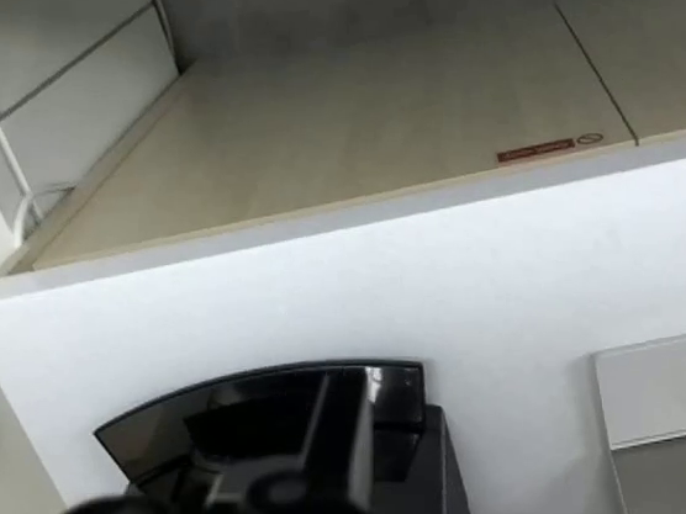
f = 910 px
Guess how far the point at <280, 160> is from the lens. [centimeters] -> Its depth is about 88.4 cm.
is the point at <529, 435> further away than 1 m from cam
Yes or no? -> no
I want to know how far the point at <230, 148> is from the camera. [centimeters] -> The point at <230, 148> sits about 96.6 cm away.
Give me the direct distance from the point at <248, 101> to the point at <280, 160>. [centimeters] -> Roughly 28.4 cm in a straight line.
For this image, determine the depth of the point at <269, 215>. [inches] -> 29.8 in from the camera.
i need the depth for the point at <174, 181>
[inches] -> Roughly 35.5 in from the viewpoint.
